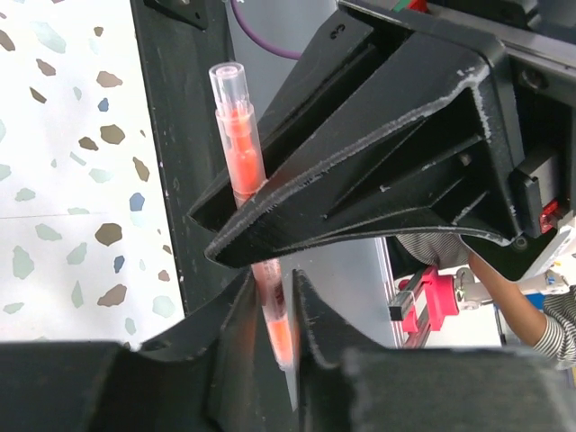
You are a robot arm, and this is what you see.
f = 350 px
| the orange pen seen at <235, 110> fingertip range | 85 millimetres |
